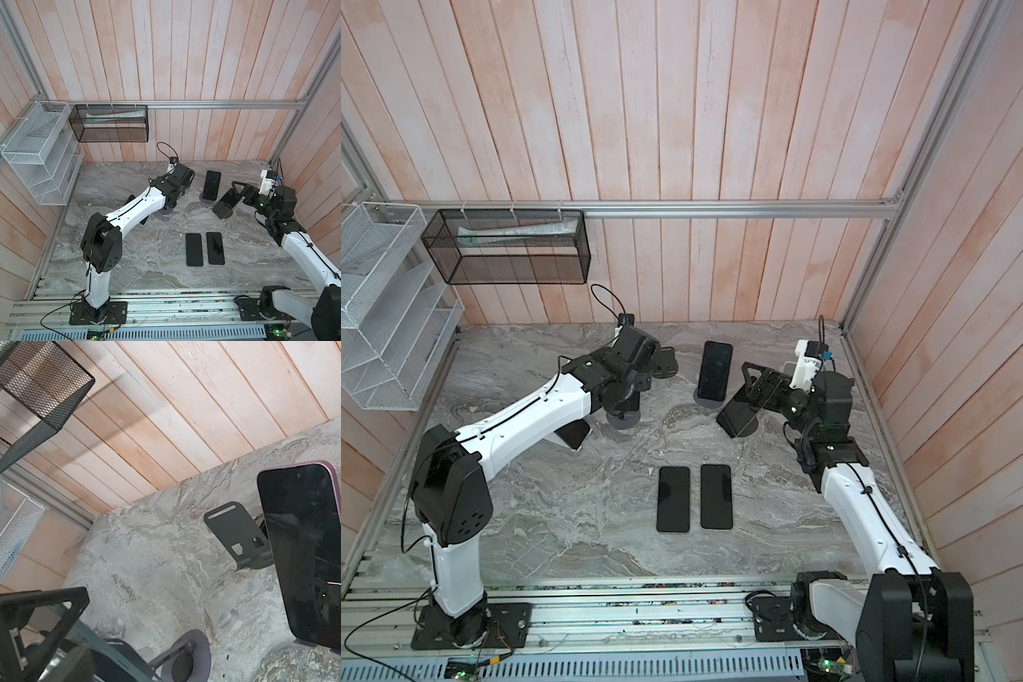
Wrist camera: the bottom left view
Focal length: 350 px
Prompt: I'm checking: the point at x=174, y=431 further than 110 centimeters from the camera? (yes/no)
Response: No

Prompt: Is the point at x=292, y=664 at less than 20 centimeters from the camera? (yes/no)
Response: No

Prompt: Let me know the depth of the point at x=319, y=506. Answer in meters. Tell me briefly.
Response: In this image, the depth of the point at x=319, y=506 is roughly 0.242 meters.

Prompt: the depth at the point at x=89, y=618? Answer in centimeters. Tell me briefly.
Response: The camera sees the point at x=89, y=618 at a depth of 70.7 centimeters.

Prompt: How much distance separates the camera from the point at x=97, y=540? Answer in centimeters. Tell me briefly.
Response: In camera coordinates, the point at x=97, y=540 has a depth of 88.2 centimeters.

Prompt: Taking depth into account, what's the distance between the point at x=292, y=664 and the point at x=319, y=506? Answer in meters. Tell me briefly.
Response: The real-world distance between the point at x=292, y=664 and the point at x=319, y=506 is approximately 0.179 meters.

